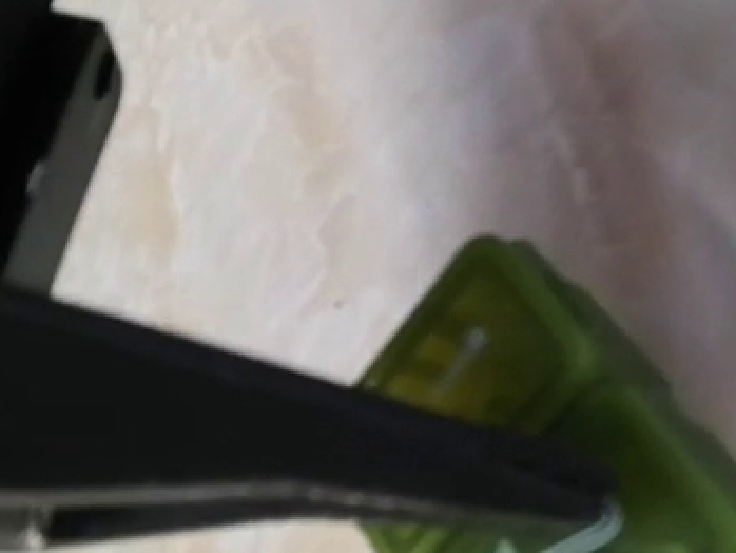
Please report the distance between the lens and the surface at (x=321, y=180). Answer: approximately 8.2 in
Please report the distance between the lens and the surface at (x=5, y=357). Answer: approximately 3.3 in
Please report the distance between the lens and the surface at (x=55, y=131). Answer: approximately 5.3 in
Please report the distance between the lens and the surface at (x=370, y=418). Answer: approximately 3.7 in
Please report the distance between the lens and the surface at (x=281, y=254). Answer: approximately 8.3 in
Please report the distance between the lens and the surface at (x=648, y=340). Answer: approximately 5.7 in
